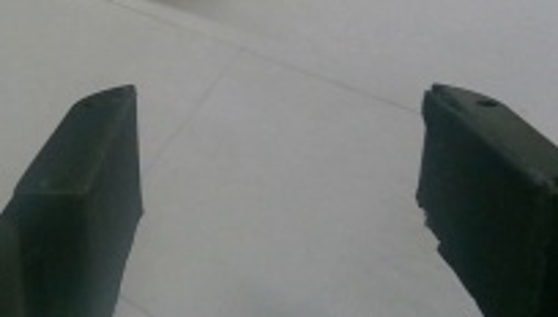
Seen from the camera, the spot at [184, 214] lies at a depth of 6.8 inches.
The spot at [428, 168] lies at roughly 4.0 inches from the camera.
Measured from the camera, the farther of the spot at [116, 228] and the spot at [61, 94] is the spot at [61, 94].
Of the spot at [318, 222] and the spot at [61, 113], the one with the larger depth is the spot at [61, 113].
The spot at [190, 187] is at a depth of 7.0 inches.
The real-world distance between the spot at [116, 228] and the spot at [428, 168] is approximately 2.0 inches.
